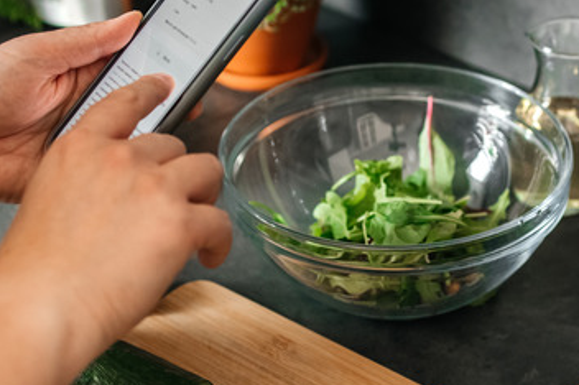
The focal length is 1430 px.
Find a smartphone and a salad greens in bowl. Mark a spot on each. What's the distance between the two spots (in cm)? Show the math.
Smartphone: pixel (188, 35), depth: about 81.7 cm
Salad greens in bowl: pixel (395, 183), depth: about 88.7 cm
Difference across the image: about 14.3 cm
Depth difference = 88.7 - 81.7 = 7.0 cm
Distance = sqrt(difference across the image^2 + depth difference^2) = sqrt(14.3^2 + 7.0^2) = 15.9 cm
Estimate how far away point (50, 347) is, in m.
0.601
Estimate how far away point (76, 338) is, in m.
0.611
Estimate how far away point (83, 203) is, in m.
0.635
